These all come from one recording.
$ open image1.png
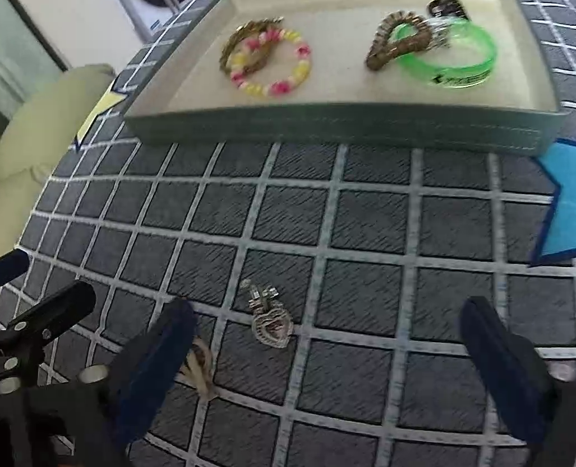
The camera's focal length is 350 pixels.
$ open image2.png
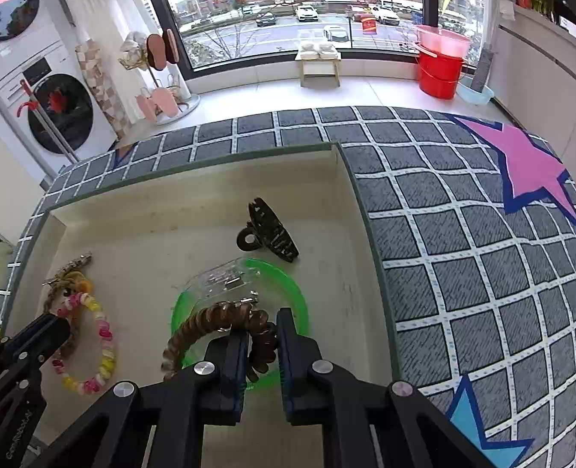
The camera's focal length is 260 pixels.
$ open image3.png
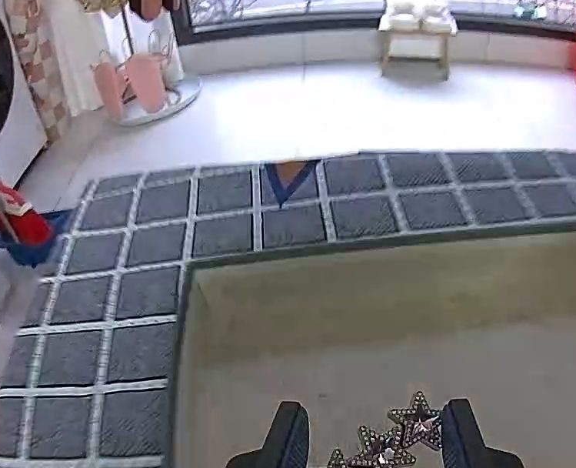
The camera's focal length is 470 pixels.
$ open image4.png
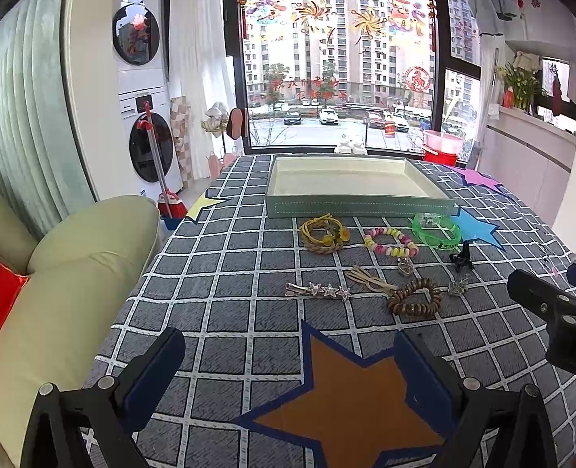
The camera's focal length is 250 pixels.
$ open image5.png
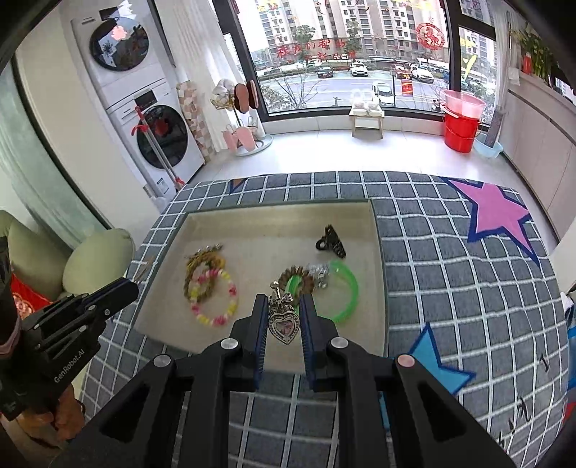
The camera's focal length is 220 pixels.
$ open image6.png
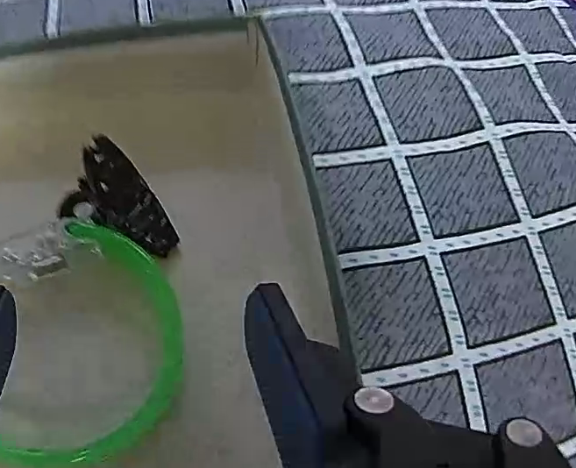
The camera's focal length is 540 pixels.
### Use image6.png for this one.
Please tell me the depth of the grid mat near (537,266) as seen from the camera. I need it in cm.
18.0 centimeters

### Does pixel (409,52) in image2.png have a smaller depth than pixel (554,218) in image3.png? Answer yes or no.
no

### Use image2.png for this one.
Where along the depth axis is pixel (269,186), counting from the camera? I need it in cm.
18.8 centimeters

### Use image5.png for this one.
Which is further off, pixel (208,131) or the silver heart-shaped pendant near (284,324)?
pixel (208,131)

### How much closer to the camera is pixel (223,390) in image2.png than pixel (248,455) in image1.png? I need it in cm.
6.6 centimeters

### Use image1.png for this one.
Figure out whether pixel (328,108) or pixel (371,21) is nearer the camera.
pixel (328,108)

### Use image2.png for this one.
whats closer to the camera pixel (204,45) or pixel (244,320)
pixel (244,320)

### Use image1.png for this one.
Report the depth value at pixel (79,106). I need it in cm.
52.3 centimeters

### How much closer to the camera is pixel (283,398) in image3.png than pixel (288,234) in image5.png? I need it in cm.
10.2 centimeters

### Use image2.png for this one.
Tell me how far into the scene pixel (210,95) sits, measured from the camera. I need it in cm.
160.3 centimeters

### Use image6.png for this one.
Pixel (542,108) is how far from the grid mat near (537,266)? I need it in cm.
7.5 centimeters

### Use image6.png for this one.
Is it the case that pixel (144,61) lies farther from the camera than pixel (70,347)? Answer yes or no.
yes

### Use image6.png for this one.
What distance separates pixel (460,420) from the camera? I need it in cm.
15.4 centimeters

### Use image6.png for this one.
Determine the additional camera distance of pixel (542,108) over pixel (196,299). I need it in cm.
5.3 centimeters

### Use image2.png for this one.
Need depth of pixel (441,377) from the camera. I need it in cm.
11.0 centimeters

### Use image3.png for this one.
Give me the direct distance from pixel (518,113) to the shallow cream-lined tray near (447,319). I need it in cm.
146.8 centimeters

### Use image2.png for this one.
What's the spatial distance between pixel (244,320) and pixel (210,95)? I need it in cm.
188.4 centimeters

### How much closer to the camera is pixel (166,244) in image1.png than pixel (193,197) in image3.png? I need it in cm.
11.7 centimeters

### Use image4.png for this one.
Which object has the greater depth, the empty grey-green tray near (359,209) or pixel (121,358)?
the empty grey-green tray near (359,209)

